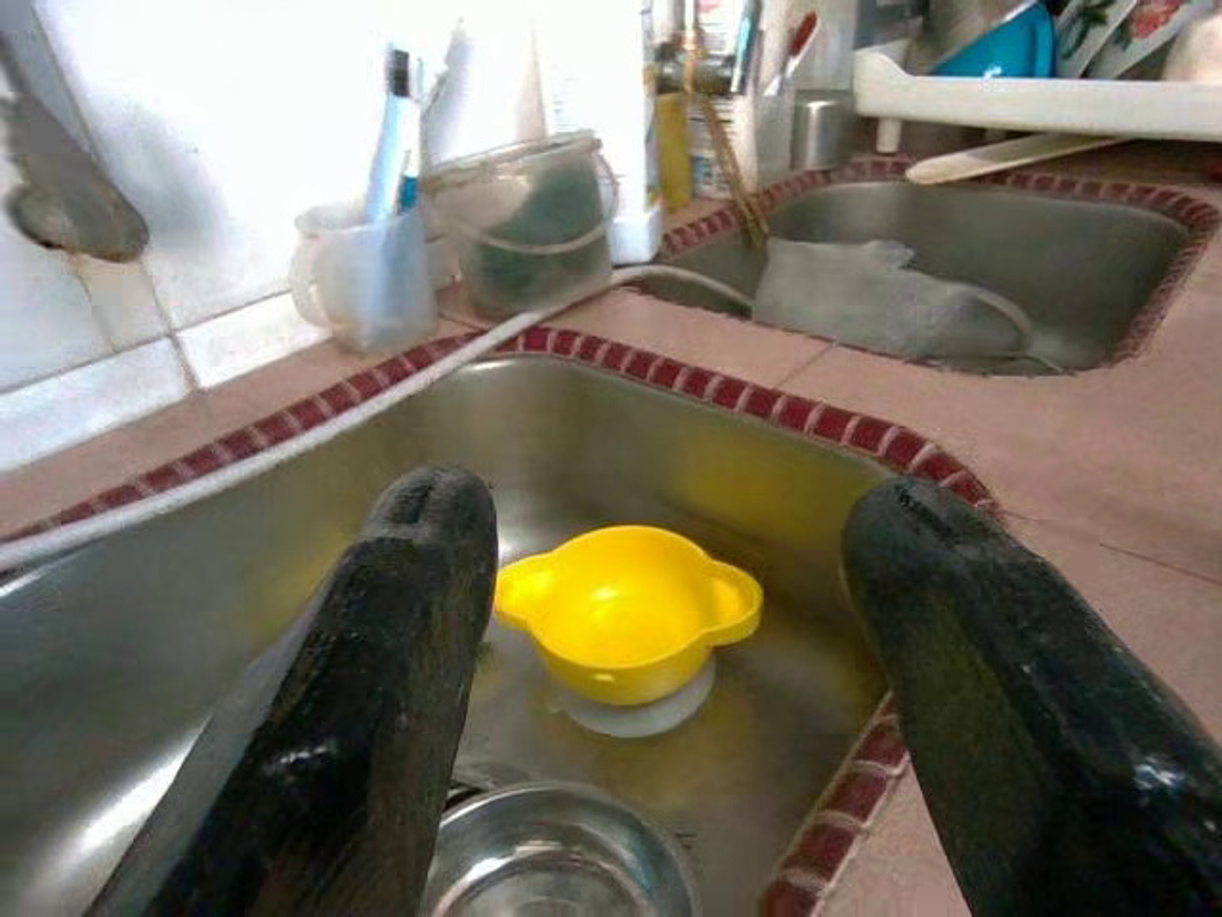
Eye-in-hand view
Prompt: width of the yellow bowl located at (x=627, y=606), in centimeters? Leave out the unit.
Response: 10.5

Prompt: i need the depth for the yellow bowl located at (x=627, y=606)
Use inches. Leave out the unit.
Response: 16.7

